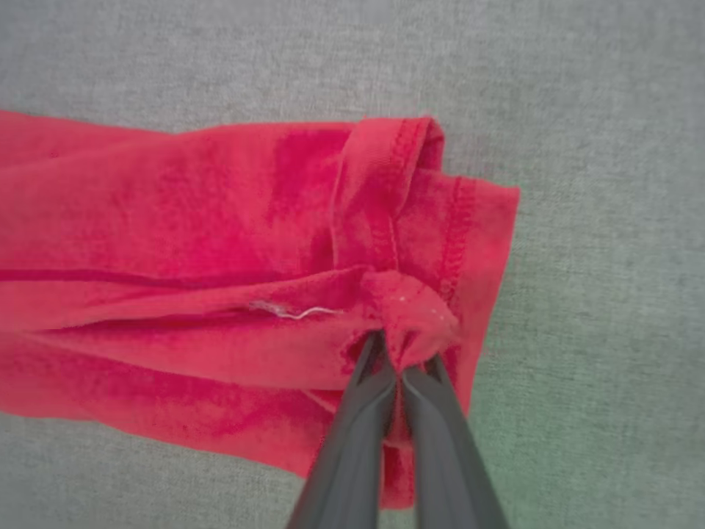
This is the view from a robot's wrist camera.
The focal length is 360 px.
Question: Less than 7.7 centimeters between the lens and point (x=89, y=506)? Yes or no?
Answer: no

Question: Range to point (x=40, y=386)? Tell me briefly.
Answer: From the lens, point (x=40, y=386) is about 14.4 centimeters away.

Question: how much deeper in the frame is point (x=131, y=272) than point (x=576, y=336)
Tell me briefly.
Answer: How much farther point (x=131, y=272) is than point (x=576, y=336) from the camera: 2.2 centimeters.

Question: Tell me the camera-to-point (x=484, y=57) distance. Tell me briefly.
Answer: Along the camera's viewing axis, point (x=484, y=57) is 12.2 centimeters out.

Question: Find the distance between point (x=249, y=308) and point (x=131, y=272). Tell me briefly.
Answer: Straight-line distance, point (x=249, y=308) to point (x=131, y=272): 4.6 centimeters.

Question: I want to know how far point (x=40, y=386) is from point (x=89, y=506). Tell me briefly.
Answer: Taking depth into account, point (x=40, y=386) and point (x=89, y=506) are 5.5 centimeters apart.

